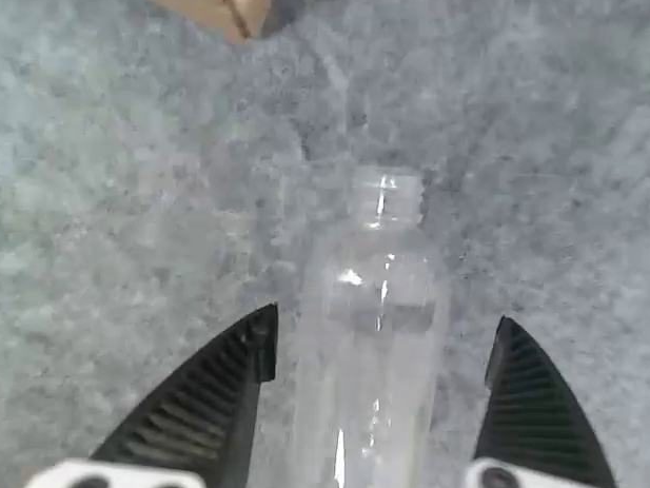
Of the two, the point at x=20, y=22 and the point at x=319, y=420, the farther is the point at x=319, y=420.
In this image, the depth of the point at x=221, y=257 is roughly 150 millimetres.
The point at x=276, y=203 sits 146 millimetres from the camera.
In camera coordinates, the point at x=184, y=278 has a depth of 151 millimetres.
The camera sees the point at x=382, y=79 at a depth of 138 millimetres.
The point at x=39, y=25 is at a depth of 127 millimetres.
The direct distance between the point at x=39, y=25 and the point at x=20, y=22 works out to 5 millimetres.
